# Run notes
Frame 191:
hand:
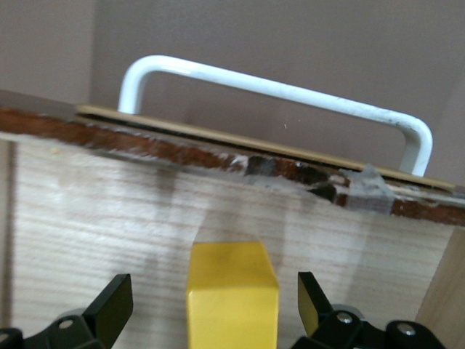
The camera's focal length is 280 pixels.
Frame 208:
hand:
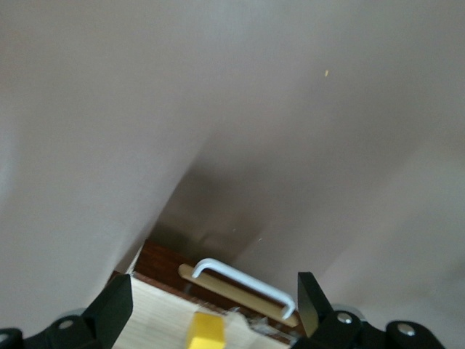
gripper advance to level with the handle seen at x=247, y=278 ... 0.23 m.
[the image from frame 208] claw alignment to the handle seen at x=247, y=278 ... Right: 0.03 m, down: 0.12 m.
